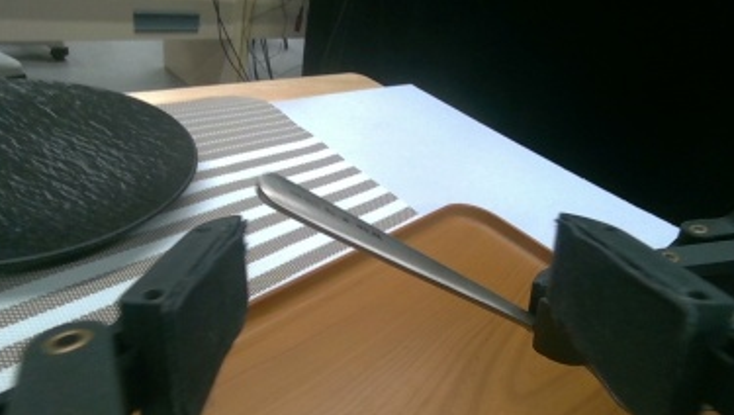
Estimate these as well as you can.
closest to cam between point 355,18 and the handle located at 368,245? The handle located at 368,245
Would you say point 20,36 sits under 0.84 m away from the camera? Nope
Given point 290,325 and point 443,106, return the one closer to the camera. Point 290,325
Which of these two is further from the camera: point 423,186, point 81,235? Point 423,186
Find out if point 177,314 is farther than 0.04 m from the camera Yep
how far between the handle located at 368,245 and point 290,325 0.111 m
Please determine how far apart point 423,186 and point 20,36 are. 1.279 m
